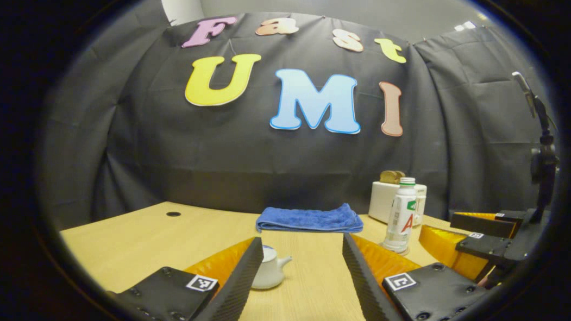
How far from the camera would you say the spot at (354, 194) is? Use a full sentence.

The estimated depth of the spot at (354, 194) from the camera is 0.687 metres.

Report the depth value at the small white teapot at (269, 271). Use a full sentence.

Looking through the camera, the small white teapot at (269, 271) is about 0.217 metres away.

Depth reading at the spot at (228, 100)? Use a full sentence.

The depth of the spot at (228, 100) is 0.678 metres.

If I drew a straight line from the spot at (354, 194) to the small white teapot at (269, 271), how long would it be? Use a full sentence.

The distance from the spot at (354, 194) to the small white teapot at (269, 271) is 0.570 metres.

